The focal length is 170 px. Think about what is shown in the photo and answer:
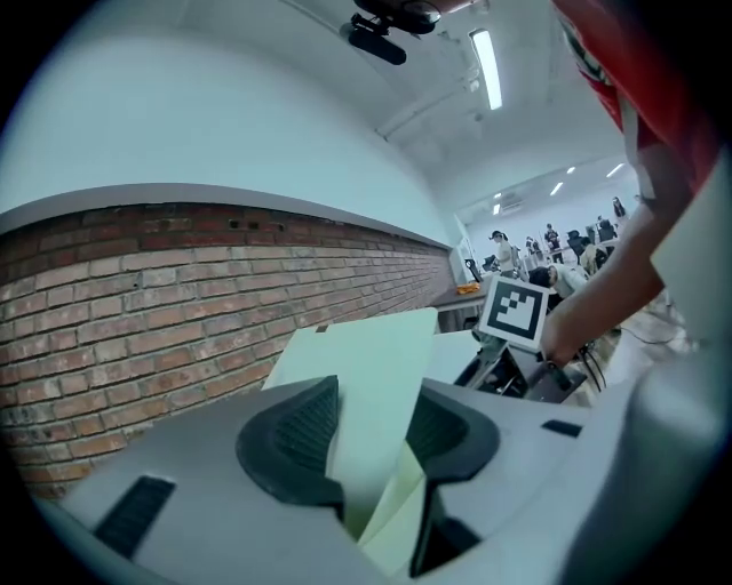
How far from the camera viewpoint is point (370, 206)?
1.025 metres

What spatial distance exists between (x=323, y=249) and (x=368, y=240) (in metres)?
0.430

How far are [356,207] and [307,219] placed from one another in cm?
28.4

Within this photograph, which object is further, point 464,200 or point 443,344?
point 464,200

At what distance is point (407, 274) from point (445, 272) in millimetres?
1520

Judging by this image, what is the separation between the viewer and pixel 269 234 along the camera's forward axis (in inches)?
24.96

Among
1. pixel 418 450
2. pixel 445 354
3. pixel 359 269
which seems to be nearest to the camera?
pixel 418 450

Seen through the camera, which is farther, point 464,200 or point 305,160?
point 464,200

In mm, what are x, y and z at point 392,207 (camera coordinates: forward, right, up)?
(1309, 217, 693)

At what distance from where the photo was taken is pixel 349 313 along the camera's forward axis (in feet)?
2.869

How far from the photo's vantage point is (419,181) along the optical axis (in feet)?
8.142

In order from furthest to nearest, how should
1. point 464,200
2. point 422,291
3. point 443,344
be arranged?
point 464,200
point 422,291
point 443,344

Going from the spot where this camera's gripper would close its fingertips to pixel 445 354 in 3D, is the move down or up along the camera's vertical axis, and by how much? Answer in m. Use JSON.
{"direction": "down", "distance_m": 0.178}

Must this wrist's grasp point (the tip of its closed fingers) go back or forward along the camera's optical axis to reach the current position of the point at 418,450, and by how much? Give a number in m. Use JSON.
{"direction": "back", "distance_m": 0.030}

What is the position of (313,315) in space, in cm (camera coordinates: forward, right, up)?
(71.5, -22.1, -9.9)

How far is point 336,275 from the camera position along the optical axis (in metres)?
0.869

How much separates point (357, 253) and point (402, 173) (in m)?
1.537

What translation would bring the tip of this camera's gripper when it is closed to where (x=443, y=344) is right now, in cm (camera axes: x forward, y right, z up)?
(54.7, 30.7, -15.9)

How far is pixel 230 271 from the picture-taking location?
499 millimetres

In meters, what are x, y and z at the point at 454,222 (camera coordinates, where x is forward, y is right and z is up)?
(2.970, 1.695, 1.354)

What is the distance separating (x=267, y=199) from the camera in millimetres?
545

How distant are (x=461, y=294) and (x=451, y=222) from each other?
78.98 inches

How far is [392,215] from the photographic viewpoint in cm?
125.4

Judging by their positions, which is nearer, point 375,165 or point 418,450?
point 418,450

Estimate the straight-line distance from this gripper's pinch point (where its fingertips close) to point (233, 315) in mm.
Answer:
573

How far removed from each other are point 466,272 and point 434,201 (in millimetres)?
1471

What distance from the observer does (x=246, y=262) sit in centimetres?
54.8
